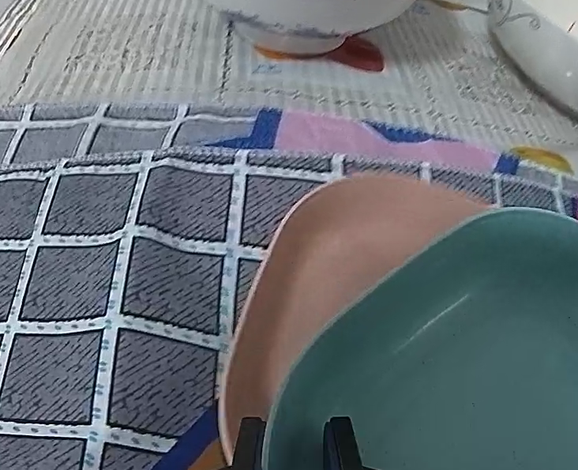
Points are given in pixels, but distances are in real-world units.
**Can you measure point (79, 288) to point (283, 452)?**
10.4 cm

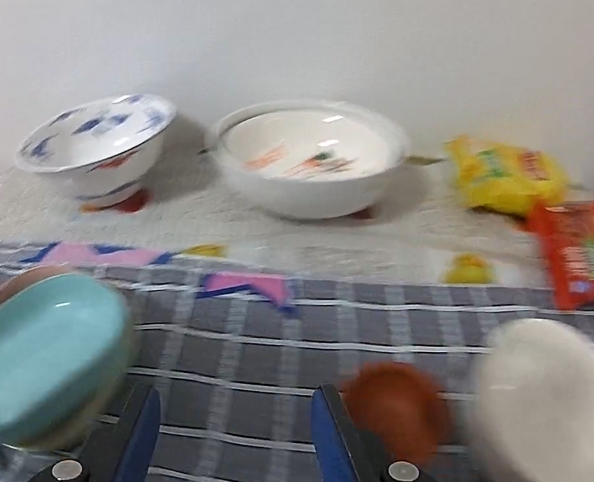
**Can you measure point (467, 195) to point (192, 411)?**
36.1 cm

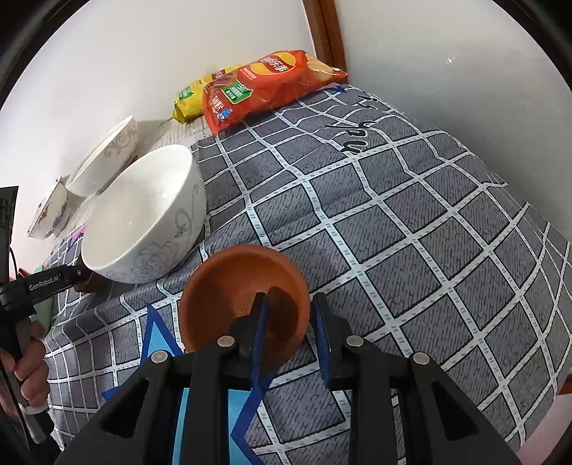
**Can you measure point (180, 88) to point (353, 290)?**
52.2 cm

